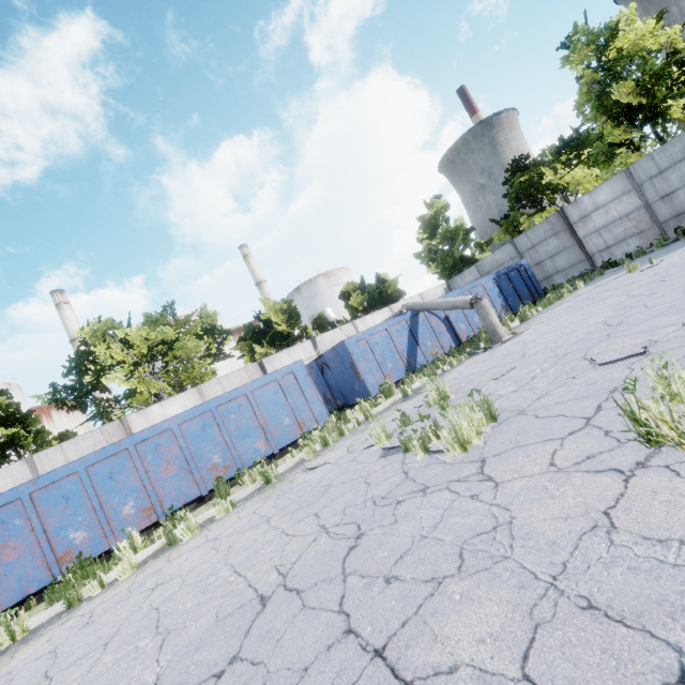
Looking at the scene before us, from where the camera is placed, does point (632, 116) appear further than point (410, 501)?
Yes

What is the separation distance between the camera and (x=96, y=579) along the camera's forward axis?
5594 millimetres

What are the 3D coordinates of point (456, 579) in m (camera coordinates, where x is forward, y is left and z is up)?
(2.07, -0.69, -1.43)

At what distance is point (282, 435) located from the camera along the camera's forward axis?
9664 millimetres

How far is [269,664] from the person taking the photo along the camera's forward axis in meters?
2.15

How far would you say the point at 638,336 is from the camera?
4770mm

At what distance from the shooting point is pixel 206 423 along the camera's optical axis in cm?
891

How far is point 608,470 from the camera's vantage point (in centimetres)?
236

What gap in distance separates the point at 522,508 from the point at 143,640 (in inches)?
144

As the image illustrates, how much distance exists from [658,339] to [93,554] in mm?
10690

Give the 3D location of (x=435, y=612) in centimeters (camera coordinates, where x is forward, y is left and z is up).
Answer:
(191, -52, -151)

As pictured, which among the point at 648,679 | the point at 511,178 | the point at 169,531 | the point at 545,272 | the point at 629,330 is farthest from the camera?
the point at 511,178

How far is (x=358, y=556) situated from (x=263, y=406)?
722cm

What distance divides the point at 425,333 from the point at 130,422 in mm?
12470

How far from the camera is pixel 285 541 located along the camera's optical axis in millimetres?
3887

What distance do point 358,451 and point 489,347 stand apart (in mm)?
6488

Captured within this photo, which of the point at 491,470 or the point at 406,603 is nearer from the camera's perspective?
the point at 406,603

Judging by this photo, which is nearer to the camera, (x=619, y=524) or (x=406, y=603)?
(x=619, y=524)

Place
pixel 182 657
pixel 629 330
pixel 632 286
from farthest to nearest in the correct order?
pixel 632 286
pixel 629 330
pixel 182 657

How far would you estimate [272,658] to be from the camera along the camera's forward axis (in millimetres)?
2178

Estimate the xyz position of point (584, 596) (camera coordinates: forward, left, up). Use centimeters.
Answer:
(158, -112, -117)

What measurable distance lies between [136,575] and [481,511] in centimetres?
572

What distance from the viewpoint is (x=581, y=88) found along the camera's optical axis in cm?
1583
